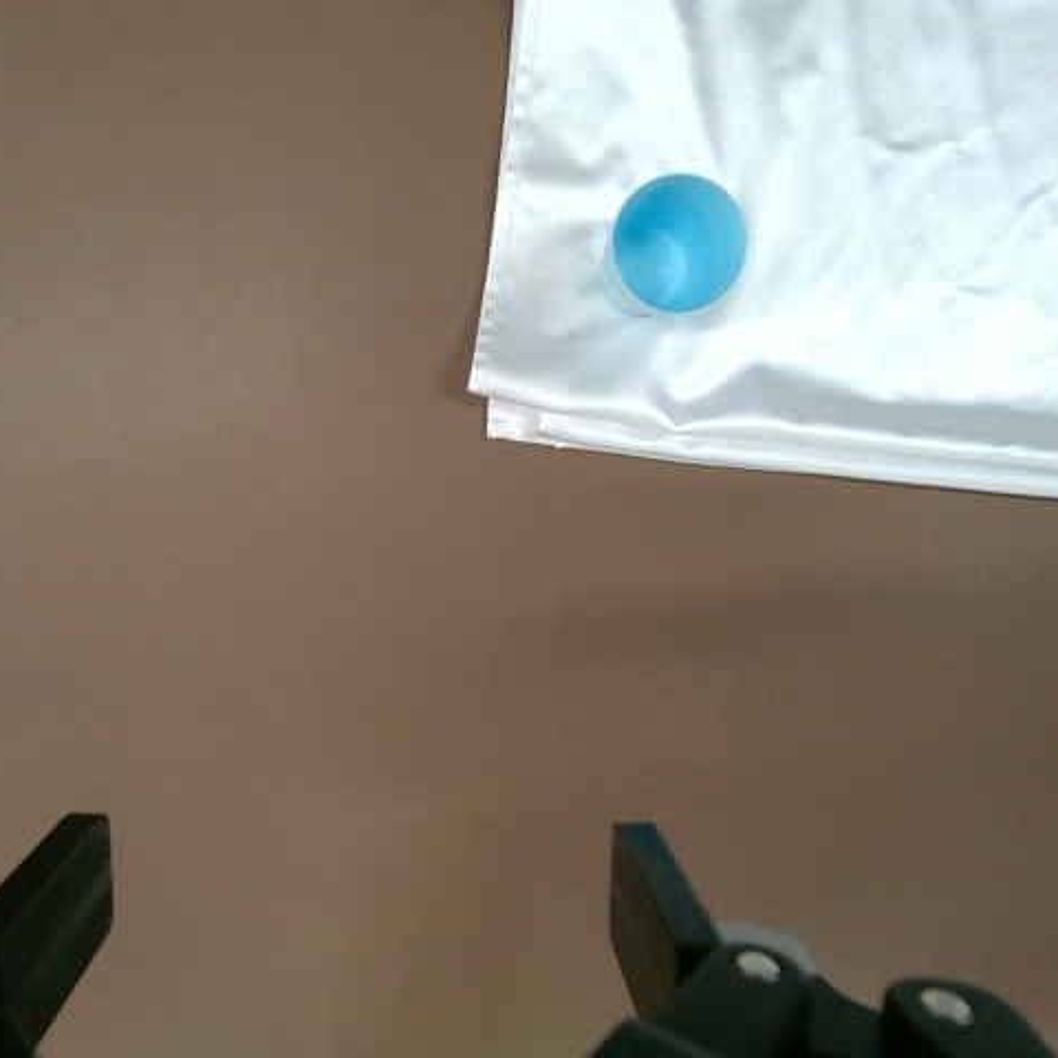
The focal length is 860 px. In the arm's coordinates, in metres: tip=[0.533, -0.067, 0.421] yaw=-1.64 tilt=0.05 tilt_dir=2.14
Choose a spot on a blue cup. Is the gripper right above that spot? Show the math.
Blue cup: pixel (677, 247)
Spot straight below the gripper: (427, 555)
Offset right in the picture ≈ 0.145 m
Offset up in the picture ≈ 0.183 m
Picture right, in the arm's axes = (cos(yaw), sin(yaw)) = (cos(-1.64), sin(-1.64)) = (-0.069, -0.998)
Picture up, in the arm's axes = (-sin(yaw), cos(yaw)) = (0.998, -0.069)
Move = offset right × picture right + offset up × picture up = 0.145 × (-0.069, -0.998) + 0.183 × (0.998, -0.069) = (0.173, -0.157) m
Target = tip + move = (0.533, -0.067) + (0.173, -0.157) = (0.706, -0.224) m
Length of the move = √(0.173² + (-0.157)²) = 0.234 m
Lined up (within 0.02 m)? 0.234 ≥ 0.02, so no
